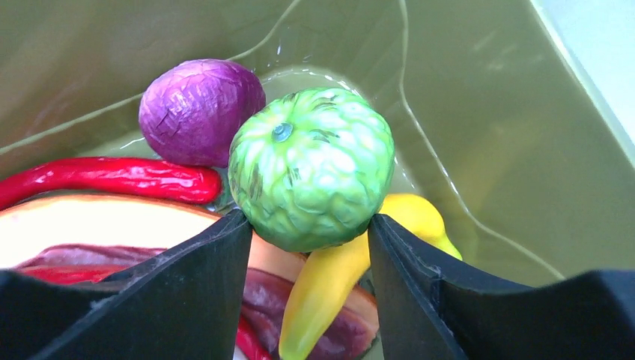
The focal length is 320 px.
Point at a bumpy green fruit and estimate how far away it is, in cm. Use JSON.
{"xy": [311, 169], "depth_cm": 12.1}
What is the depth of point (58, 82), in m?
0.159
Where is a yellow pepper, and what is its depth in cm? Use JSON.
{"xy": [334, 269], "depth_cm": 17.1}
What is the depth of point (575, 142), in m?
0.145
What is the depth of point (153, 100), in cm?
17.0
